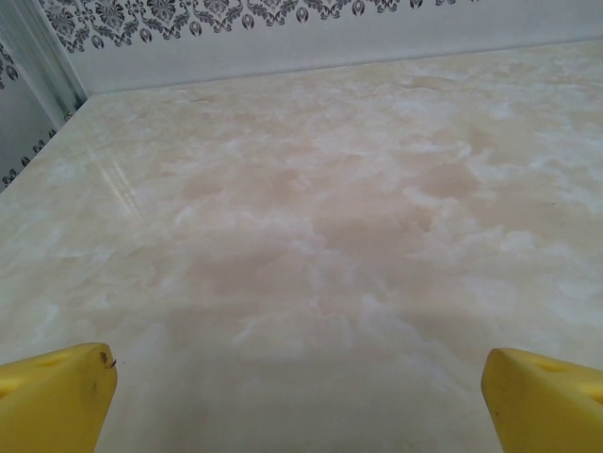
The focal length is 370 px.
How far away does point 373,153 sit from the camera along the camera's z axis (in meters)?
0.28

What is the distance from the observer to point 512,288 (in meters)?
0.18

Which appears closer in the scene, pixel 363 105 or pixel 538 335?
pixel 538 335

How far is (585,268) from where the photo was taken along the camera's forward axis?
0.18m

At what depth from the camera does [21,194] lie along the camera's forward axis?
299 mm

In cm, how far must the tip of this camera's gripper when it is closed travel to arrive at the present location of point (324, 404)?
7.4

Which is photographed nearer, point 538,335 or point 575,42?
point 538,335

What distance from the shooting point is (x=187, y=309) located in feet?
0.65

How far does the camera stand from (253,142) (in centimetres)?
30.8

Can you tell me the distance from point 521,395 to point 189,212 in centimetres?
21.9

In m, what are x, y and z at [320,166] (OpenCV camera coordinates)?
(0.019, -0.046, 0.272)

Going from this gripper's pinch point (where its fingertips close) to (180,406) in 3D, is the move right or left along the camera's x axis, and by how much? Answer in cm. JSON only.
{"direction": "left", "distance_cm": 5.1}

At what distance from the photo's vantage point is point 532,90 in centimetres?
30.8

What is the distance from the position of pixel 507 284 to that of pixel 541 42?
1.091ft

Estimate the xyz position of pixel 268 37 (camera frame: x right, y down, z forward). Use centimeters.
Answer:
(-3.0, -21.3, 41.0)

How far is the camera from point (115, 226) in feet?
0.84

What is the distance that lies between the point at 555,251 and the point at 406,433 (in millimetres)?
126

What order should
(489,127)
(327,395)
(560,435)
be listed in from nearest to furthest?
(560,435) < (327,395) < (489,127)

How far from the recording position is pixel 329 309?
0.19 meters

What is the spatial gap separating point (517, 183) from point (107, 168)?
1.015ft

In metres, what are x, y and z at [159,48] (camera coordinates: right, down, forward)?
(-0.156, -0.208, 0.424)

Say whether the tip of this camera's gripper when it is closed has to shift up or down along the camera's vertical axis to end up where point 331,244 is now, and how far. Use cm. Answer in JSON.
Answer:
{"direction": "up", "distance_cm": 2.5}

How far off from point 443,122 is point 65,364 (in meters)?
0.29

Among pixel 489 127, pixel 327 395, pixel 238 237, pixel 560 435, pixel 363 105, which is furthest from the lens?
pixel 363 105

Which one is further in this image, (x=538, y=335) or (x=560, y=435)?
(x=538, y=335)

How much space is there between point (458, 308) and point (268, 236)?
11.3 centimetres

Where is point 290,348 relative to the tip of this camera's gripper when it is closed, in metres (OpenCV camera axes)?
(-0.003, 0.022, 0.081)
